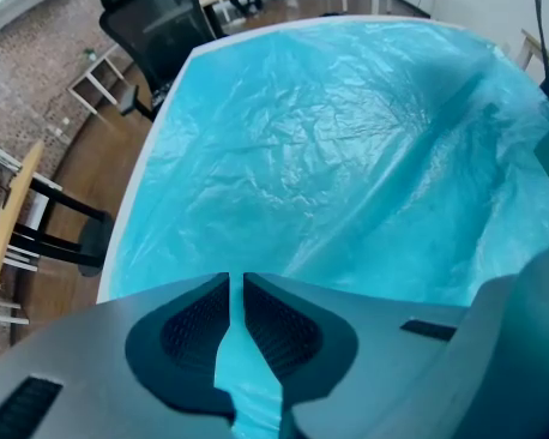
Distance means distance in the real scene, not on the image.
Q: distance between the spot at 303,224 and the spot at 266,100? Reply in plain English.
Taking depth into account, the spot at 303,224 and the spot at 266,100 are 11.6 cm apart.
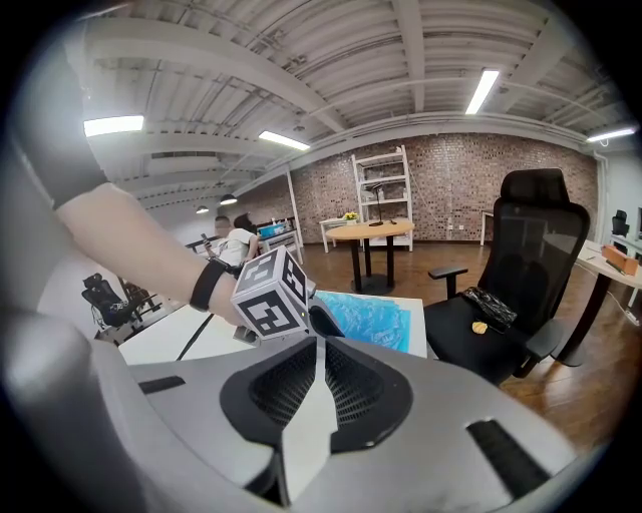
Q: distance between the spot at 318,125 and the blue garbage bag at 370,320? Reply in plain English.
Taking depth into account, the spot at 318,125 and the blue garbage bag at 370,320 are 396.3 cm apart.
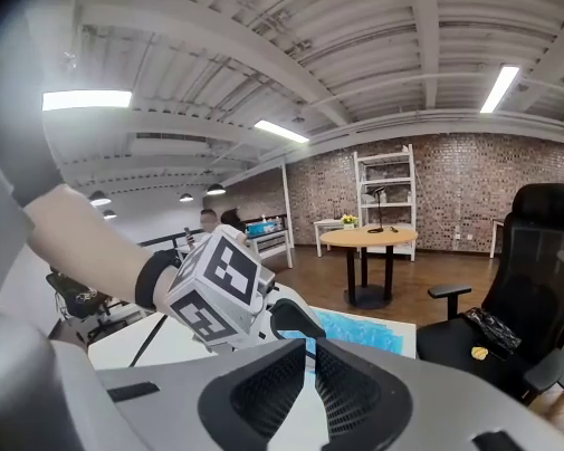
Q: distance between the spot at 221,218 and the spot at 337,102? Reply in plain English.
Taking depth into account, the spot at 221,218 and the spot at 337,102 are 272.1 cm apart.
